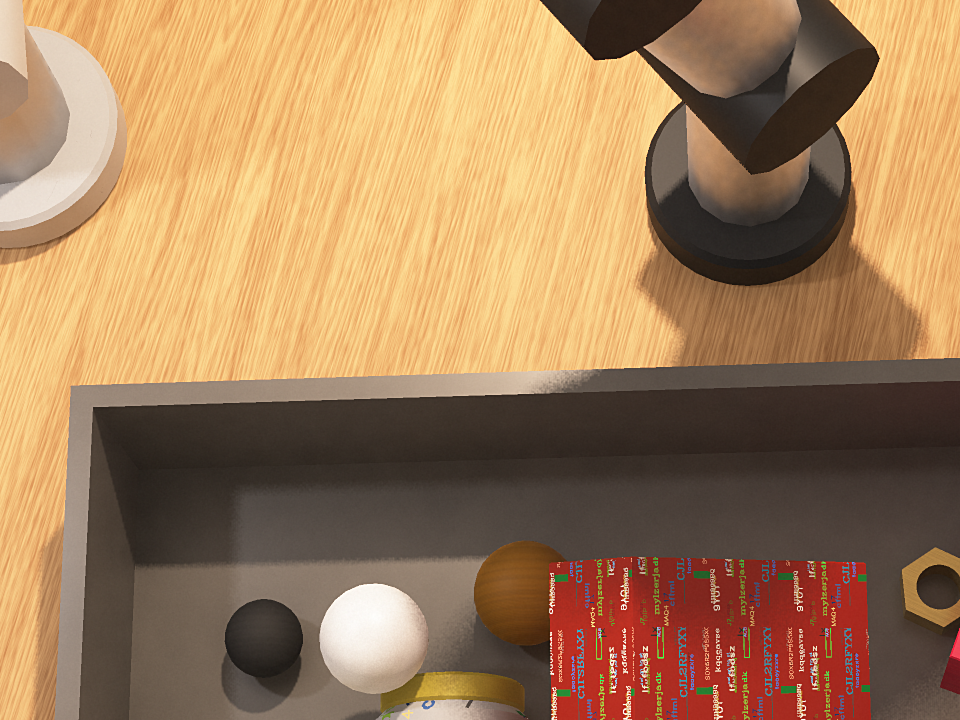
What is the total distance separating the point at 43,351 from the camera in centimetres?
156.0

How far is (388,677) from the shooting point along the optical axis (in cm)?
137.0

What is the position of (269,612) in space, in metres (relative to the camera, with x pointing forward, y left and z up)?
(1.454, 0.114, -0.137)

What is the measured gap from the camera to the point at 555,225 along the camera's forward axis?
61.31 inches

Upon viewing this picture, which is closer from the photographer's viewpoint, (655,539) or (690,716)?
(690,716)

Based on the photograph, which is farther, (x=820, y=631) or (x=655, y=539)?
(x=655, y=539)

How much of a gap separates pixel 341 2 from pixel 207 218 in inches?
6.22

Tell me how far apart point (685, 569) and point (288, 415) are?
276mm

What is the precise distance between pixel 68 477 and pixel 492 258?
294mm

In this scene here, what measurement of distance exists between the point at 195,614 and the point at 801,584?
374 millimetres

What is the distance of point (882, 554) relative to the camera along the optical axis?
1474 mm

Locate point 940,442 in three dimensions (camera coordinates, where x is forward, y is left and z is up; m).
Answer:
(1.483, -0.255, -0.046)

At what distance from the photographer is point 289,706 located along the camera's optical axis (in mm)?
1476

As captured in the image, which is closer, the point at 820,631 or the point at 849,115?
the point at 820,631

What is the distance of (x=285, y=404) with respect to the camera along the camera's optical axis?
4.641ft

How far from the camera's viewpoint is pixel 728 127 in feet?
4.389

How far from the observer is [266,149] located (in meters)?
1.589
